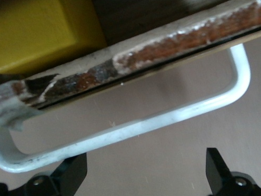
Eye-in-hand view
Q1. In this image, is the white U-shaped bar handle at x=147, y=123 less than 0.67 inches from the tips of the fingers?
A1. No.

